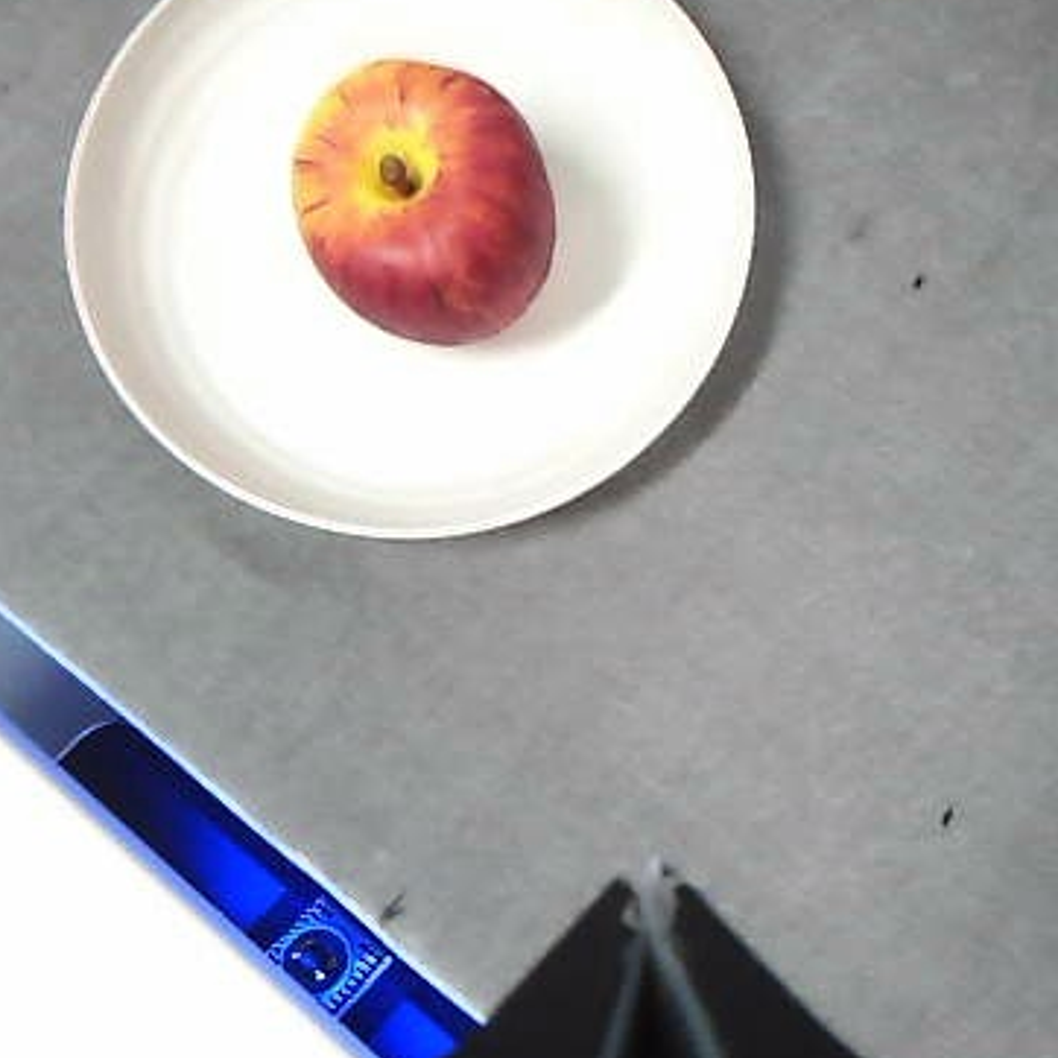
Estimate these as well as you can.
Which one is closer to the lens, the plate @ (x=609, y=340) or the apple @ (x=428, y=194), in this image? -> the apple
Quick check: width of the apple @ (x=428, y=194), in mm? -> approx. 69mm
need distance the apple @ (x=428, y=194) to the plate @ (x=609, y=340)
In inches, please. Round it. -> approx. 3in
